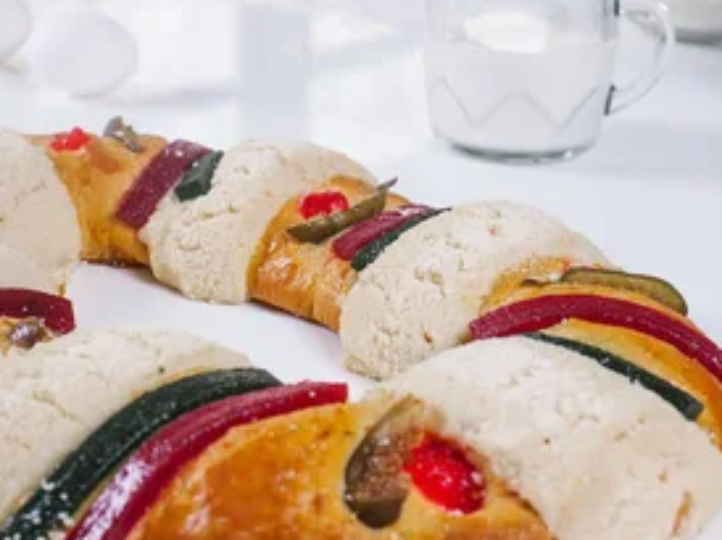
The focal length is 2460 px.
What depth would a depth sensor at the camera report for the glass mug (metres)?
Answer: Around 1.30 meters.
